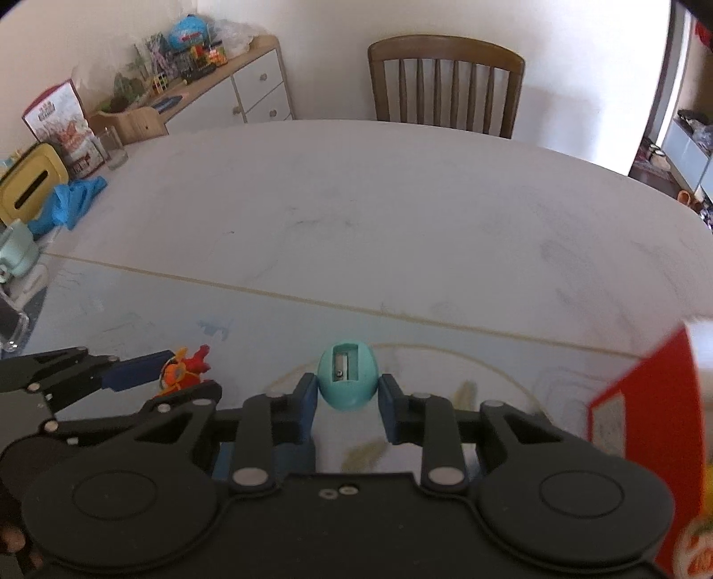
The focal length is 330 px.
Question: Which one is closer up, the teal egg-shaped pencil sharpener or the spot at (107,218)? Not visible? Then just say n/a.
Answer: teal egg-shaped pencil sharpener

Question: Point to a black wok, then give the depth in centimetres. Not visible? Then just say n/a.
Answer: n/a

